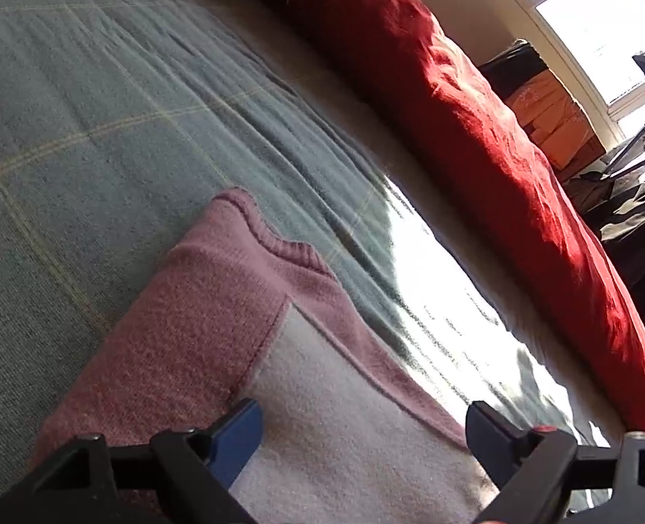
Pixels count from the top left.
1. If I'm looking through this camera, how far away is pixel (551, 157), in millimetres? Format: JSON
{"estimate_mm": 1614}
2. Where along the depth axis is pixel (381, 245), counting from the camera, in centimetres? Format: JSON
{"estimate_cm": 41.6}
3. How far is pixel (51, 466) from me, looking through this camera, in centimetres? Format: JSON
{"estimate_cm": 7.3}
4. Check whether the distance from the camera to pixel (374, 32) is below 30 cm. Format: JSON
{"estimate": false}
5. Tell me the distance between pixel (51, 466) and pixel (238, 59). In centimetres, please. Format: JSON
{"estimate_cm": 44.6}
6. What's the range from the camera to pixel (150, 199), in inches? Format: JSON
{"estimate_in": 9.4}
